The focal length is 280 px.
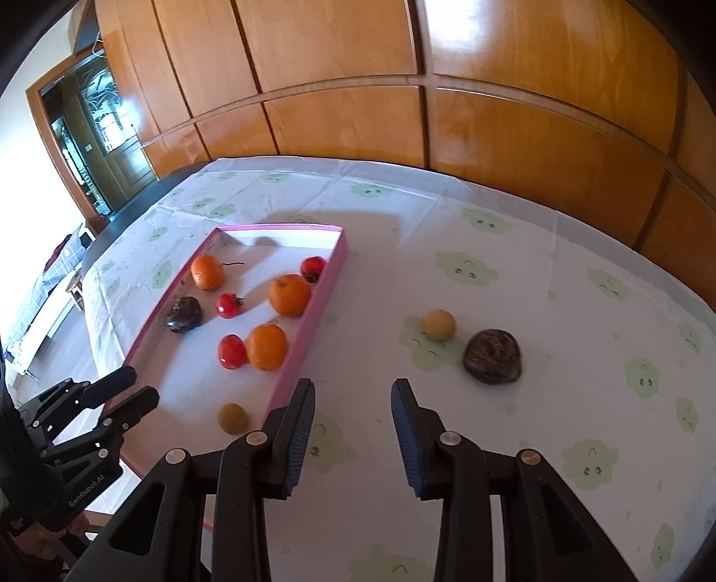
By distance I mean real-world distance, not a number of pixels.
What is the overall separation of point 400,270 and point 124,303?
16.68 inches

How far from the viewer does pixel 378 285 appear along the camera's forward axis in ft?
0.877

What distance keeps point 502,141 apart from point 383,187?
0.198m

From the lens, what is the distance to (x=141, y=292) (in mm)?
337

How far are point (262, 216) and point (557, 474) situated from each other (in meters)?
0.426

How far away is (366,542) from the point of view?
13.7cm

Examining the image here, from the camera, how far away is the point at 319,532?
0.145 m

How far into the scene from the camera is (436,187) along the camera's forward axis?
1.179ft

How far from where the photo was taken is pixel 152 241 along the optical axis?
0.442 m

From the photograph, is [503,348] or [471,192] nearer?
[503,348]

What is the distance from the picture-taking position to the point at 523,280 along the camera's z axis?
0.245 m

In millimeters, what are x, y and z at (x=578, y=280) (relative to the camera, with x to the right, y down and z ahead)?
(254, -36, 231)

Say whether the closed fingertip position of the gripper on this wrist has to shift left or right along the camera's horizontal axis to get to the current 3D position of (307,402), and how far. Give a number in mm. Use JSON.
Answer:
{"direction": "left", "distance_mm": 19}

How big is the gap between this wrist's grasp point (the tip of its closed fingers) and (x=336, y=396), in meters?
0.085

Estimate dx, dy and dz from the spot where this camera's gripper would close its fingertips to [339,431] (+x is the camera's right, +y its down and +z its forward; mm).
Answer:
(-11, 52, 62)

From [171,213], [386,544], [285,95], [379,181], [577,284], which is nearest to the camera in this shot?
[386,544]

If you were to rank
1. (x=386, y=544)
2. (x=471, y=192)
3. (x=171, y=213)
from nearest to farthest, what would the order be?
(x=386, y=544)
(x=471, y=192)
(x=171, y=213)

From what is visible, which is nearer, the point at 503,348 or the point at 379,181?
the point at 503,348

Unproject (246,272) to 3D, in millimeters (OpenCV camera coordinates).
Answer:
(-124, -47, 304)

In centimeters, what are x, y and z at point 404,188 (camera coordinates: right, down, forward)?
(7.5, -18.1, 36.7)

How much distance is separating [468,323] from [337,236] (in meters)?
0.162

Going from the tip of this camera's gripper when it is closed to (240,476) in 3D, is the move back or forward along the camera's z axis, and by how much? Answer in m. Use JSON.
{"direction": "back", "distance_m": 0.069}

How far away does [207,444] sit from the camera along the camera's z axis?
0.618ft

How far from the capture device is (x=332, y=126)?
0.443 m

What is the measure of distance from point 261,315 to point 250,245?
125 millimetres

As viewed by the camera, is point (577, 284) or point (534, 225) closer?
point (577, 284)

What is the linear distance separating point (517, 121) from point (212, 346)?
1.551 ft
